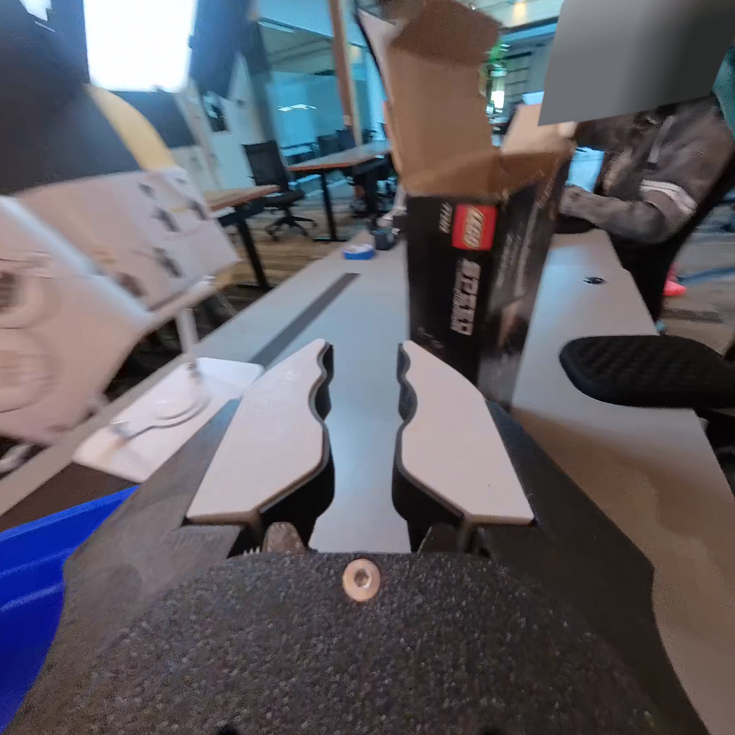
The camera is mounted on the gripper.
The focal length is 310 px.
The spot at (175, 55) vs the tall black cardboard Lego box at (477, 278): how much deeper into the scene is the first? 29.9 cm
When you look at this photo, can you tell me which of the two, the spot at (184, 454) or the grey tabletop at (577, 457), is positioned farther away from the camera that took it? The grey tabletop at (577, 457)
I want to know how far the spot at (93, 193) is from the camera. 31.0 cm
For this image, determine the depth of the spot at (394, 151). 16.5 cm
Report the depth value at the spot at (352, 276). 78.4 cm
